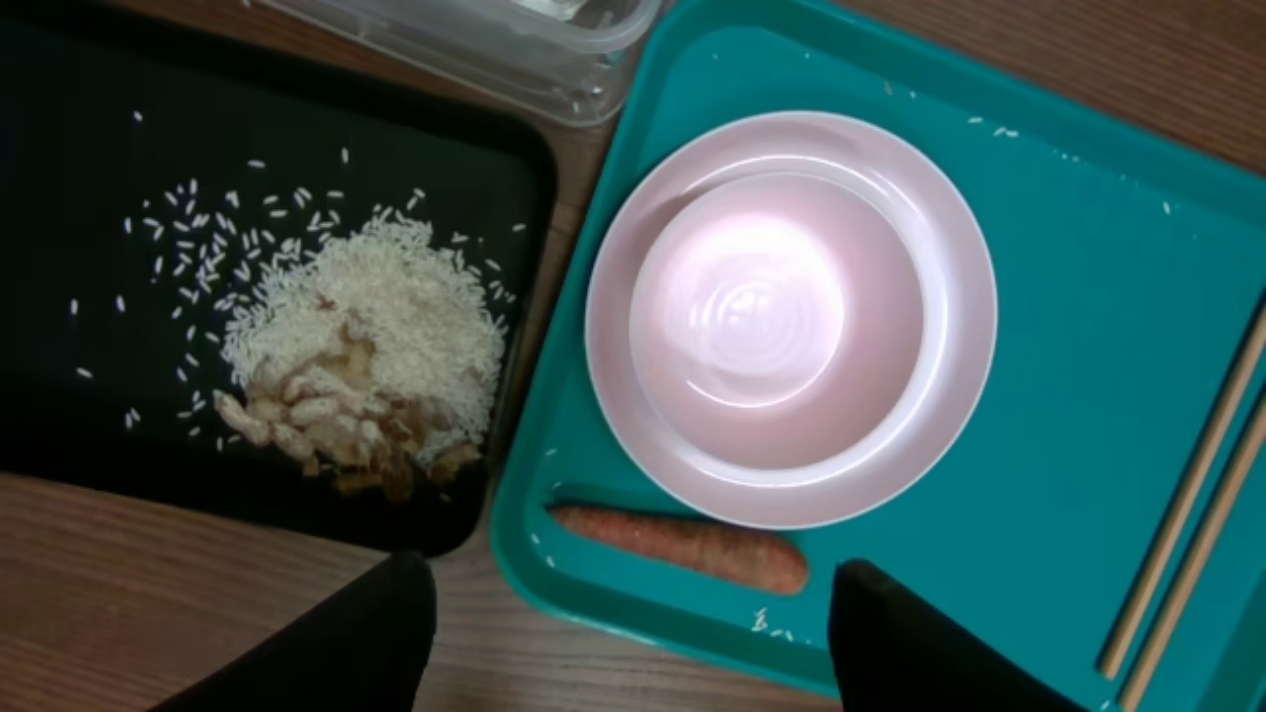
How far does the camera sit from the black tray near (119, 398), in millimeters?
roughly 290 millimeters

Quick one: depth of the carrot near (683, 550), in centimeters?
roughly 29.7 centimeters

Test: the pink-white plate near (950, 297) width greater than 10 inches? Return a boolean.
false

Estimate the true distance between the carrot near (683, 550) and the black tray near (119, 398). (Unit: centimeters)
roughly 26.7 centimeters

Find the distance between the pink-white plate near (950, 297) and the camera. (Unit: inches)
roughly 11.7 inches

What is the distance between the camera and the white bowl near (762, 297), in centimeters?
roughly 29.4 centimeters

